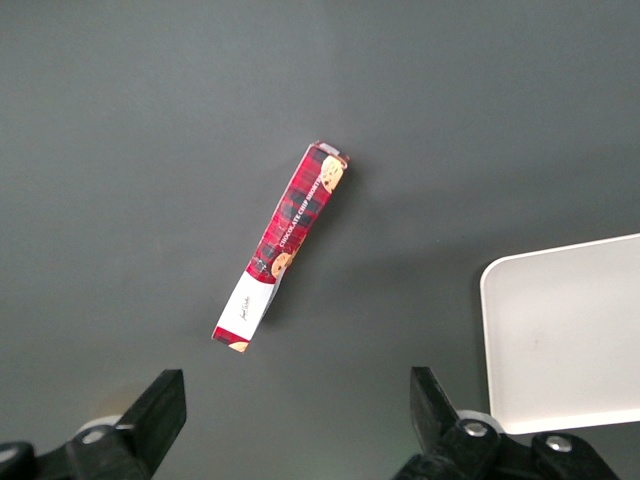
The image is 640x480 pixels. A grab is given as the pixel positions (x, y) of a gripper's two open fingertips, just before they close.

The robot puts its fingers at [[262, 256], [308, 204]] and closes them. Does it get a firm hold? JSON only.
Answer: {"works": false, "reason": "too_narrow"}

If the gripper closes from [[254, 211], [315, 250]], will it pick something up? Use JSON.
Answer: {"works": true}

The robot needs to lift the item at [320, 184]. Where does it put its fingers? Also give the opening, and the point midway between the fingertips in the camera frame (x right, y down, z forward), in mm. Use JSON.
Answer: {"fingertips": [[252, 235], [299, 259]], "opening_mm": 56, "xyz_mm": [-50, 3, 412]}

